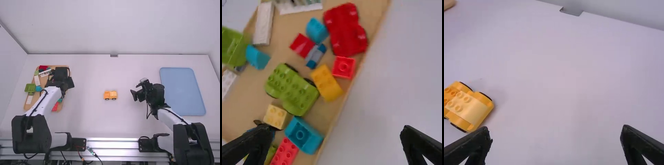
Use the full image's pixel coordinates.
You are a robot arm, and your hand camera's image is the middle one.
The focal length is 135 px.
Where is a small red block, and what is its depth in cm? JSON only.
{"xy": [344, 67], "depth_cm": 21.4}
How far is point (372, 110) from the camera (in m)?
0.21
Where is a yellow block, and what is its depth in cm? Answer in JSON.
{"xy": [326, 82], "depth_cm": 21.5}
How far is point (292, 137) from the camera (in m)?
0.21
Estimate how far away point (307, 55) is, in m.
0.23
